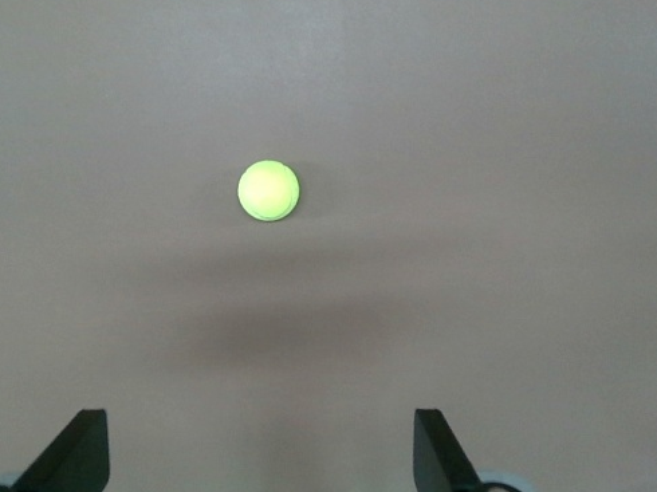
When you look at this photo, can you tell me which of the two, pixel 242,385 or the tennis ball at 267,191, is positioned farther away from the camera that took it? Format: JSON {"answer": "pixel 242,385"}
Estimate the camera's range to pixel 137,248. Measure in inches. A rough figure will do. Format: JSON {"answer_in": 23}
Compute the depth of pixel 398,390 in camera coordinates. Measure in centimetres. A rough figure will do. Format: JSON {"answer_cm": 66}
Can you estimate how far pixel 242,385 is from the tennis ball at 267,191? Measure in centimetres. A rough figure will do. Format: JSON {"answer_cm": 26}
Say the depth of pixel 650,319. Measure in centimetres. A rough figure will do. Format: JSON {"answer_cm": 66}
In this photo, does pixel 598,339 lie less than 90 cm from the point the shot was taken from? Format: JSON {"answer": true}
